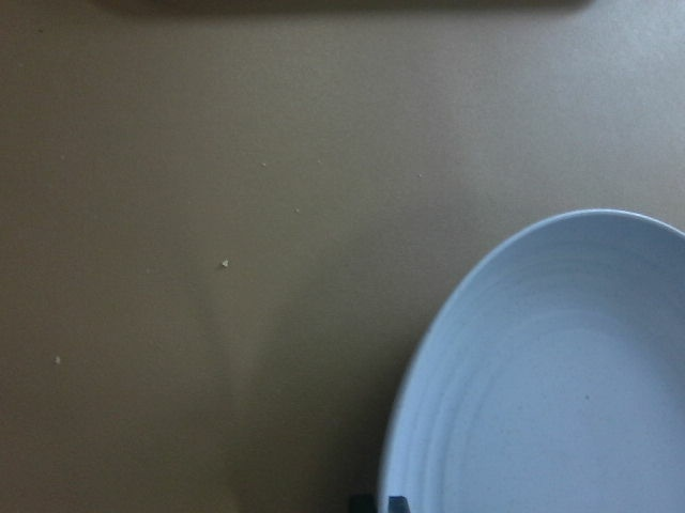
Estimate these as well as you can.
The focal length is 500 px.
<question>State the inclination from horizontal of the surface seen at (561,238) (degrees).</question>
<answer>about 35 deg</answer>
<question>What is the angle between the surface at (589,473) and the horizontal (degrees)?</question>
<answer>about 4 deg</answer>
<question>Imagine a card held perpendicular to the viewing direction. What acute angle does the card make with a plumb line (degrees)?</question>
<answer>about 68 deg</answer>
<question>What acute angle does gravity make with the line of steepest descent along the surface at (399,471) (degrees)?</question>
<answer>about 63 deg</answer>
